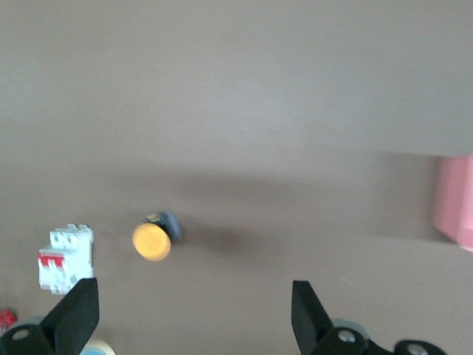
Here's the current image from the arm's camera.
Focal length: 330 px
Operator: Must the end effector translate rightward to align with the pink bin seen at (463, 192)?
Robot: yep
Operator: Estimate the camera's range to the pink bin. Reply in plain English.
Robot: That's 379 millimeters.
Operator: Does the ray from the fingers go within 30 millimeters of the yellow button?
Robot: nope
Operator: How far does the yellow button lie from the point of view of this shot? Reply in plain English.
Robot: It's 367 millimeters away.
